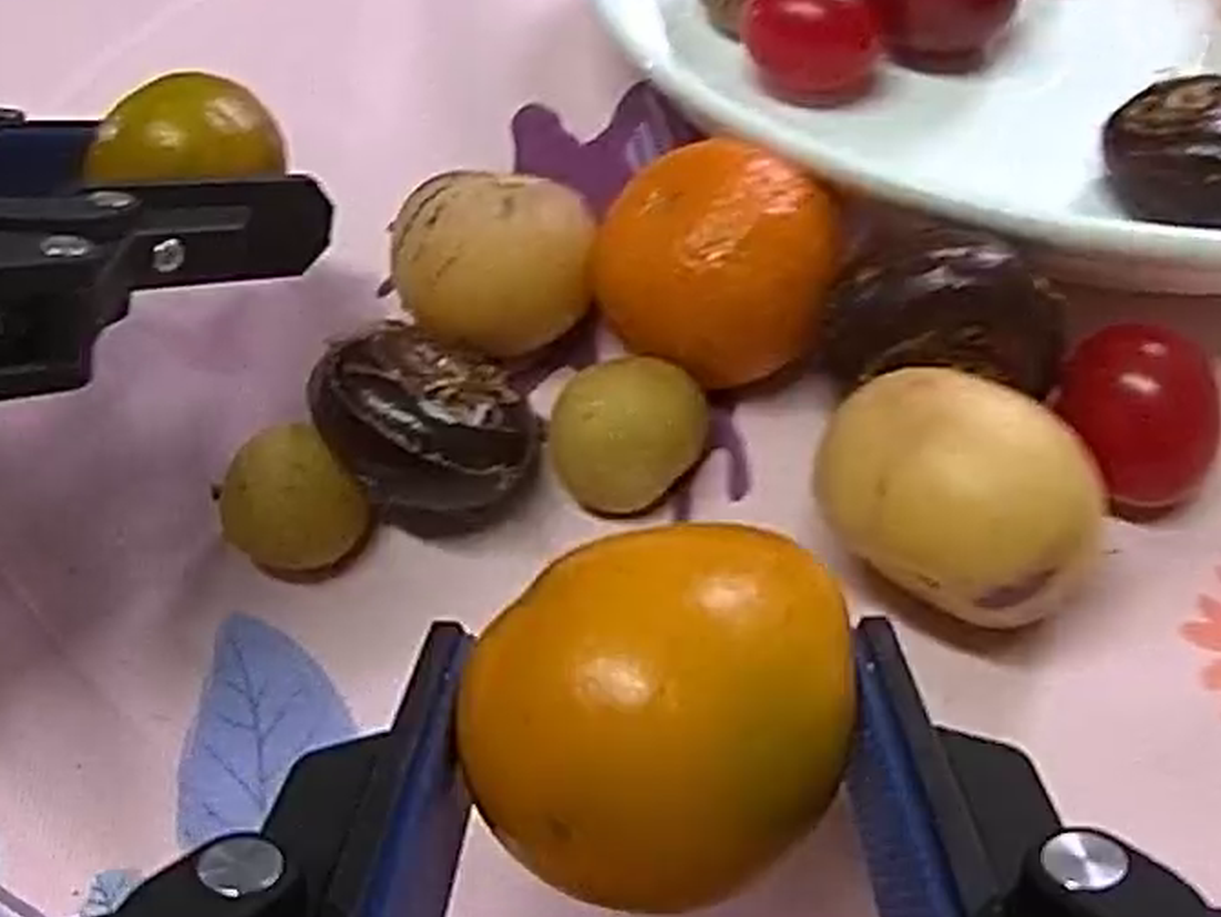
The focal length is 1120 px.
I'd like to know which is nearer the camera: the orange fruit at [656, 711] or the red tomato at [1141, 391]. The orange fruit
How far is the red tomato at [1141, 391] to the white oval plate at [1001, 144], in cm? 9.1 centimetres
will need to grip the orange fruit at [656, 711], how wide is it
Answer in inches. 1.5 inches
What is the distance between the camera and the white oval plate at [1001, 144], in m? 0.249 metres
